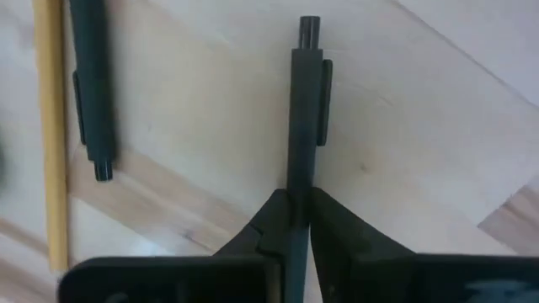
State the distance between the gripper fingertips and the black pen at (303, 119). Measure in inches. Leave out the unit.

1.5

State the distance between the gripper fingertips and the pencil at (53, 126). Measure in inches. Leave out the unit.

3.5

